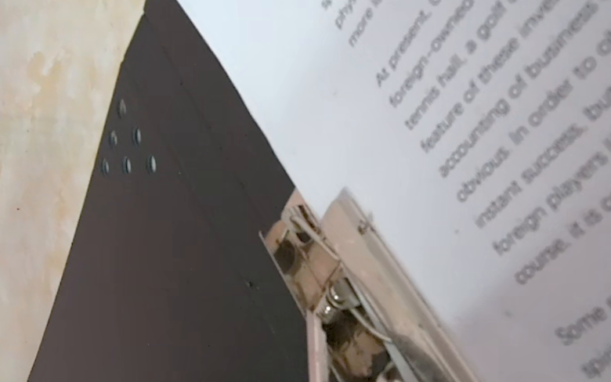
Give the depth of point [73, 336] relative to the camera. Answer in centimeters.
27.8 centimeters
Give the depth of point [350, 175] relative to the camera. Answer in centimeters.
12.8 centimeters
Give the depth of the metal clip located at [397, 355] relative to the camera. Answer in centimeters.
11.7 centimeters
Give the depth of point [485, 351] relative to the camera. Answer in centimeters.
10.3 centimeters
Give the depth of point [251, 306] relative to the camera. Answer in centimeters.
16.1 centimeters
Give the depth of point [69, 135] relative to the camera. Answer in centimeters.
27.2 centimeters
